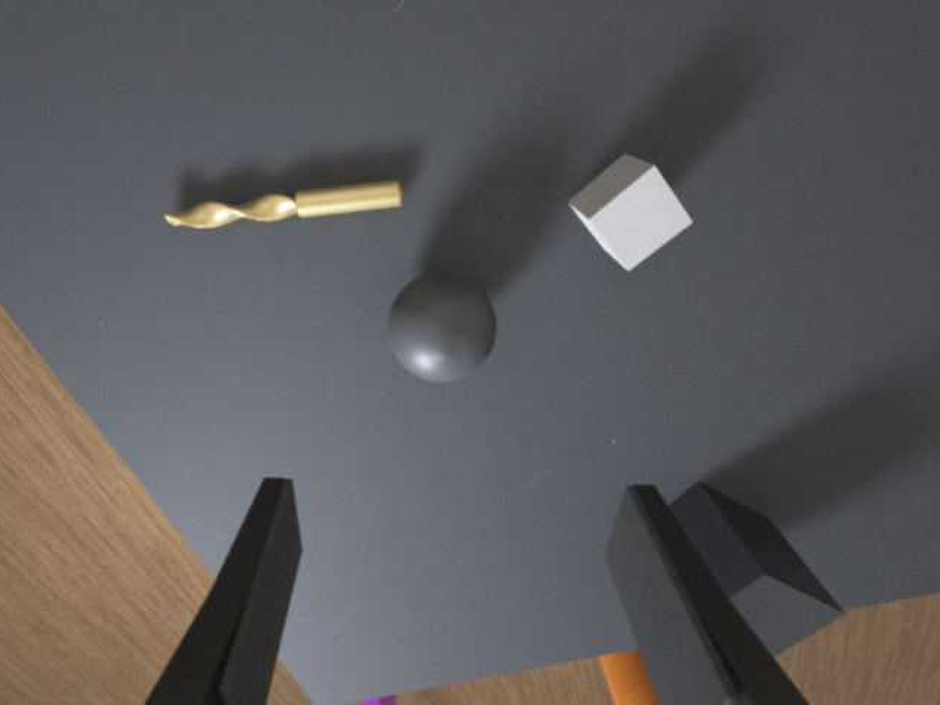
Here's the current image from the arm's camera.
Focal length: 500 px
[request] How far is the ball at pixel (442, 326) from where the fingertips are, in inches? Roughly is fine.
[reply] Close to 3 in.
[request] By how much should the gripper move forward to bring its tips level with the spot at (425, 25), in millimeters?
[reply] Roughly 124 mm ahead of the tips.
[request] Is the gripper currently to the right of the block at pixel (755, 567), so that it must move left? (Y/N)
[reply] N.
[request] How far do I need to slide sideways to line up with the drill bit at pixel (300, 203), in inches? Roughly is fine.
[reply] About 2 in to the left.
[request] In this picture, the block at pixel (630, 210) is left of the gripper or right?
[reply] The block at pixel (630, 210)? right.
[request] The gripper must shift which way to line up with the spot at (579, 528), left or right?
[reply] The spot at (579, 528)? right.
